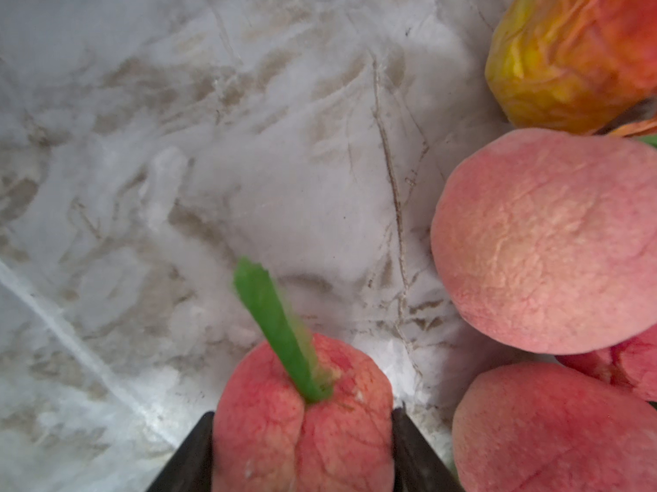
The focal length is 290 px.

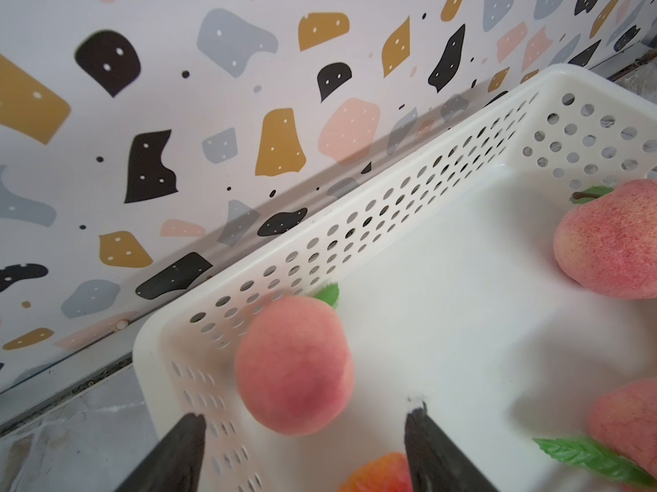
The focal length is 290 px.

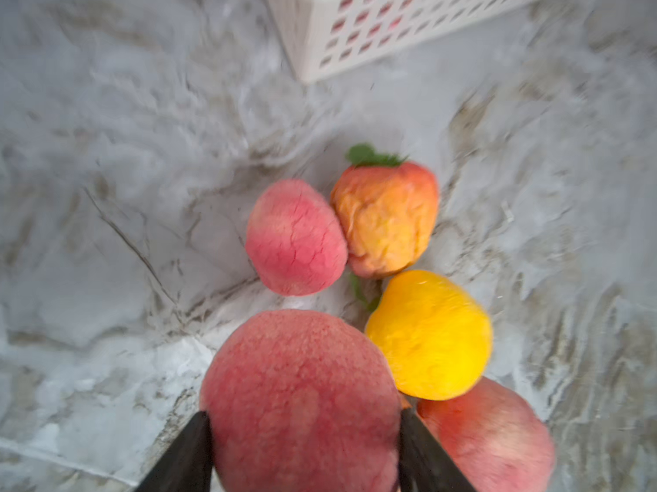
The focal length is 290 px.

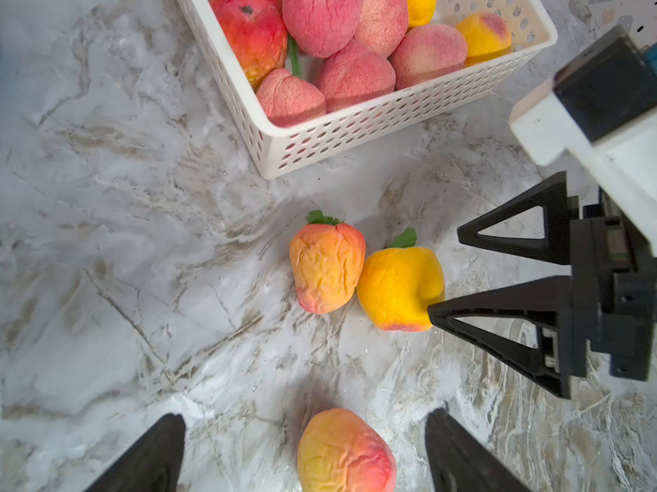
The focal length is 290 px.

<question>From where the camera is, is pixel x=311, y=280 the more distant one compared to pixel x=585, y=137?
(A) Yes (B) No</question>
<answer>A</answer>
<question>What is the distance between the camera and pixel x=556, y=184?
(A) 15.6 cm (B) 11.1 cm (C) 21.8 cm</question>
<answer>C</answer>
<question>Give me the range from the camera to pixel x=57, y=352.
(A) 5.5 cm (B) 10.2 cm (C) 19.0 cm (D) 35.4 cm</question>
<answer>C</answer>
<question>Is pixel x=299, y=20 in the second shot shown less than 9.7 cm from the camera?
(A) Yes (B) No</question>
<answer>B</answer>
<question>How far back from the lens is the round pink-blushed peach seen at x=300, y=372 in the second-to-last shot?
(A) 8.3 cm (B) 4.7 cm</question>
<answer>A</answer>
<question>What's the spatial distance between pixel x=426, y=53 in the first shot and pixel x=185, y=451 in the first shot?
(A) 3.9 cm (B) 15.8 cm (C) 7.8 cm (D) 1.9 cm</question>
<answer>B</answer>
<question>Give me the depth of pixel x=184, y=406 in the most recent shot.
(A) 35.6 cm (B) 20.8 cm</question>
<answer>B</answer>
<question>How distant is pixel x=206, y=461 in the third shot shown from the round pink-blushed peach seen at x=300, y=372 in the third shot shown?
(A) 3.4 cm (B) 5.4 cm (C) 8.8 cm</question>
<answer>A</answer>
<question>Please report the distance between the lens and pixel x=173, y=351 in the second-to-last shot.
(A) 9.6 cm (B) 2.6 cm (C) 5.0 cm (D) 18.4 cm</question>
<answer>D</answer>
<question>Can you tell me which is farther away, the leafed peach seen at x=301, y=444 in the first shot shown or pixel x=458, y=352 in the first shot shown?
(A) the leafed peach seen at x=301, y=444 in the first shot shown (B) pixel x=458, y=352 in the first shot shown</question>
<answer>B</answer>
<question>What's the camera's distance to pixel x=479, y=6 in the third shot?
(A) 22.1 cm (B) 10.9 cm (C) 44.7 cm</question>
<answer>A</answer>
